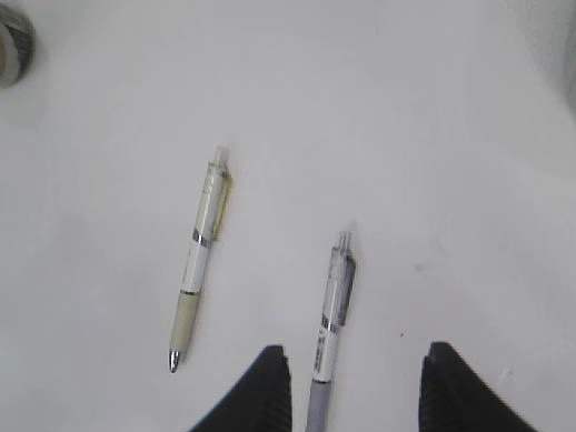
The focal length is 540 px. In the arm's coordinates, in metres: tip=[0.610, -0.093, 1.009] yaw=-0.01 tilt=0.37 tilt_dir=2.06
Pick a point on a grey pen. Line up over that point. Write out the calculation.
Grey pen: pixel (330, 322)
Going straight down, the gripper lands at: (409, 249)
Gap right in the picture ≈ -0.048 m
Gap up in the picture ≈ -0.043 m
Picture right, in the arm's axes = (cos(yaw), sin(yaw)) = (cos(-0.01), sin(-0.01)) = (1.000, -0.010)
Picture up, in the arm's axes = (-sin(yaw), cos(yaw)) = (0.010, 1.000)
Move = gap right · picture right + gap up · picture up = -0.048 · (1.000, -0.010) + (-0.043) · (0.010, 1.000) = (-0.048, -0.043) m
Target = tip + move = (0.610, -0.093) + (-0.048, -0.043) = (0.562, -0.136) m
Distance to move = √((-0.048)² + (-0.043)²) = 0.064 m
Lined up before moving (within 0.02 m)? 0.064 ≥ 0.02, so no
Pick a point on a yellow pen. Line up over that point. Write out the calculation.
Yellow pen: pixel (198, 250)
Going straight down, the gripper lands at: (409, 249)
Gap right in the picture ≈ -0.133 m
Gap up in the picture ≈ -0.001 m
Picture right, in the arm's axes = (cos(yaw), sin(yaw)) = (cos(-0.01), sin(-0.01)) = (1.000, -0.010)
Picture up, in the arm's axes = (-sin(yaw), cos(yaw)) = (0.010, 1.000)
Move = gap right · picture right + gap up · picture up = -0.133 · (1.000, -0.010) + (-0.001) · (0.010, 1.000) = (-0.133, 0.000) m
Target = tip + move = (0.610, -0.093) + (-0.133, 0.000) = (0.477, -0.093) m
Distance to move = √((-0.133)² + 0.000²) = 0.133 m
Lined up before moving (within 0.02 m)? 0.133 ≥ 0.02, so no
